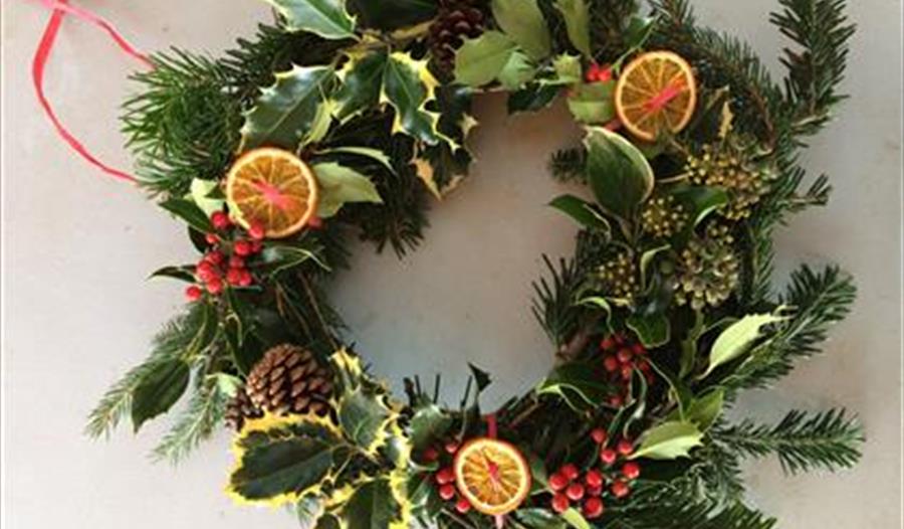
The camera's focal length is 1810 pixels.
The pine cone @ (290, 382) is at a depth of 45 in.
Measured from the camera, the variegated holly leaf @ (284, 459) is 44 in away.
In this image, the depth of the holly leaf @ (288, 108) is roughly 45 in.
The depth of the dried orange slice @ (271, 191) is 45 in.
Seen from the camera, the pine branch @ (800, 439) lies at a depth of 45 in.
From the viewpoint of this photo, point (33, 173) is 51 in away.
